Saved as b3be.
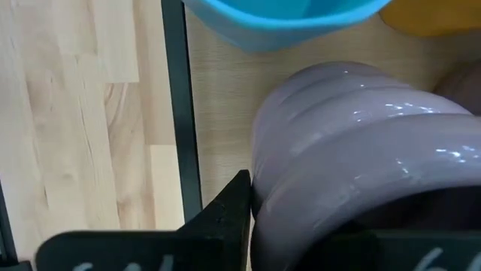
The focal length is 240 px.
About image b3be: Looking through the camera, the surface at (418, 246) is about 1.4 inches away.
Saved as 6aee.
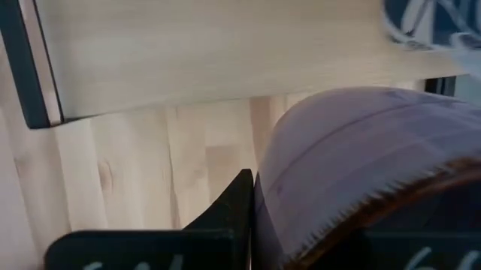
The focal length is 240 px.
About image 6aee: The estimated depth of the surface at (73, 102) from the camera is 6.4 inches.
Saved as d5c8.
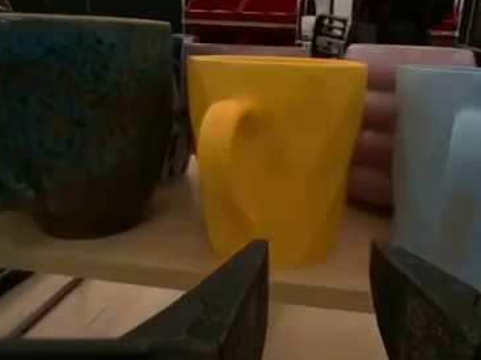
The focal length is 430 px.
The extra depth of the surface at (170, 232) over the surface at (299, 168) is 2.3 inches.
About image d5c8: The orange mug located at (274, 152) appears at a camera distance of 7.4 inches.
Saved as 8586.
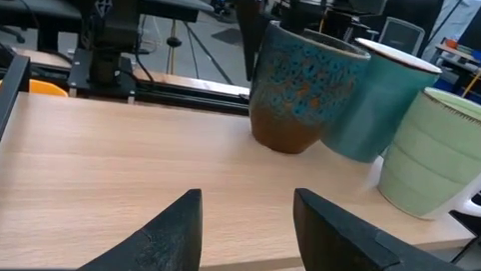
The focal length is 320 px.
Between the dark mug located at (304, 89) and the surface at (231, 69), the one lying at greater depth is the surface at (231, 69).
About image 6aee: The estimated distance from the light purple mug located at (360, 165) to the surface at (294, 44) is 5.5 inches.
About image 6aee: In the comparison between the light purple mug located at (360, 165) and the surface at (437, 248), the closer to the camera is the surface at (437, 248).
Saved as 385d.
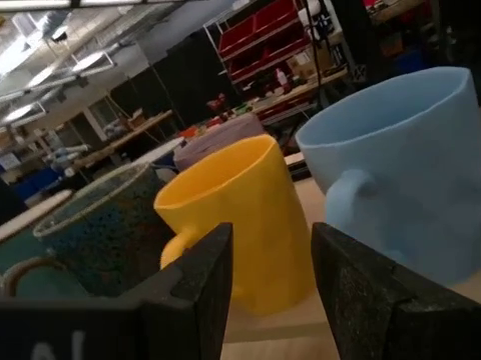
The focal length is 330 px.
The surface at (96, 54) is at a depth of 201.5 inches.
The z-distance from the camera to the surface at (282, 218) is 7.9 inches.
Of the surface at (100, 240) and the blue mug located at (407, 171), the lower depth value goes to the blue mug located at (407, 171).
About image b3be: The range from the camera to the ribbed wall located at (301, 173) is 2.7 inches.
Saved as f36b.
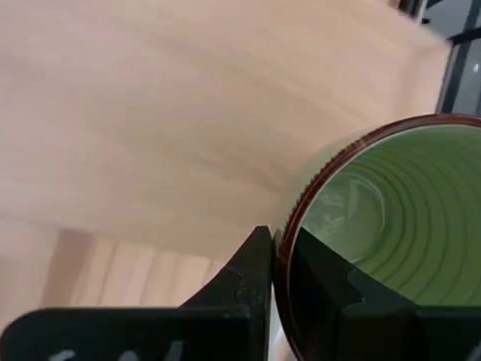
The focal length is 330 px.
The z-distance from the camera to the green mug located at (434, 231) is 5.5 inches.
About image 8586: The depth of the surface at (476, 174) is 10.7 inches.
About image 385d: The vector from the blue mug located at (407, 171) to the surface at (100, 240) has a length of 7.8 inches.
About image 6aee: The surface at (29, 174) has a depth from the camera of 11.5 inches.
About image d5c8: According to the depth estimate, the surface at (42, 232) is 9.9 inches from the camera.
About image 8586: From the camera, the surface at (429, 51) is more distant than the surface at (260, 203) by 139.3 inches.
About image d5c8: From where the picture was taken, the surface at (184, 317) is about 2.6 inches away.
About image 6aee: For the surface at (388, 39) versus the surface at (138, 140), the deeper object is the surface at (138, 140).
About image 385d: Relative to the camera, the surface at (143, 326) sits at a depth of 1.4 inches.
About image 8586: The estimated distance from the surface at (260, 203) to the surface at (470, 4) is 178.4 inches.
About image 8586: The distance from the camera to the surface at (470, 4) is 146.3 inches.
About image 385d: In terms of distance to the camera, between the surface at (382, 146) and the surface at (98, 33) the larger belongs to the surface at (98, 33).
